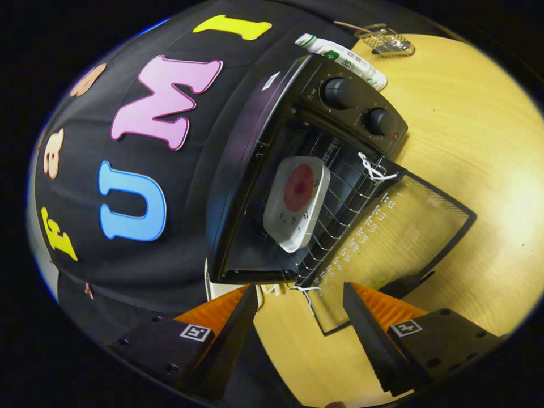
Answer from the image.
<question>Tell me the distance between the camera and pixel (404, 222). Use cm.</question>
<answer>18.9</answer>
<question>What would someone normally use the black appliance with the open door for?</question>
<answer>Toasting or baking food</answer>
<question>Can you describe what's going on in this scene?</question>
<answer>A gripper with two orange and black fingers is facing a black appliance whose door is open, with a pale object that has a reddish round patch inside it. The appliance sits on a light wood-coloured surface, and colourful letters decorate the dark cloth beside it.</answer>
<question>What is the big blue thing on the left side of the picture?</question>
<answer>It is a blue cutout of the letter U.</answer>
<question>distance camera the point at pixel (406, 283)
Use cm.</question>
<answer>13.9</answer>
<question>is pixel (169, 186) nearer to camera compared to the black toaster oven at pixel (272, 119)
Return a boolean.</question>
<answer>False</answer>
